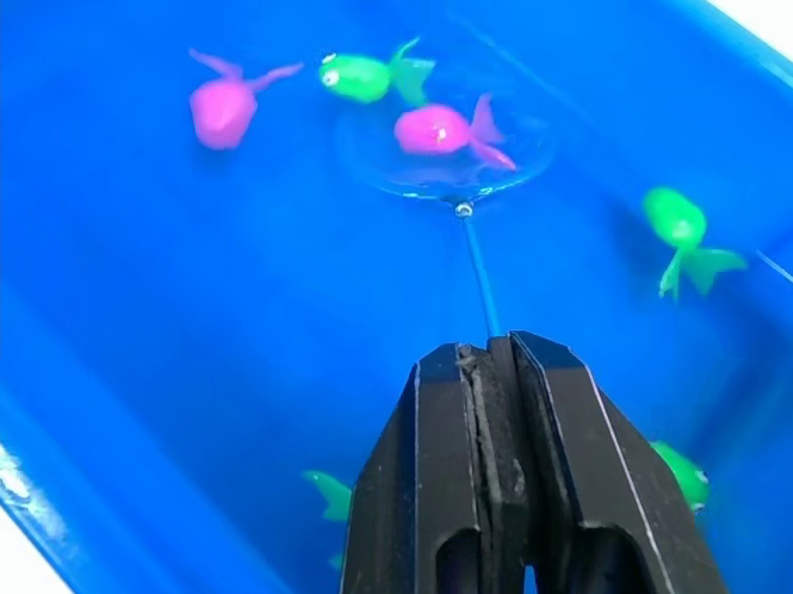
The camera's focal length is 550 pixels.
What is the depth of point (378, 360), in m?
0.16
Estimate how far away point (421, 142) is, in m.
0.18
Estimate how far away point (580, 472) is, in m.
0.06
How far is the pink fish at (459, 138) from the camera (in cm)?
19.5
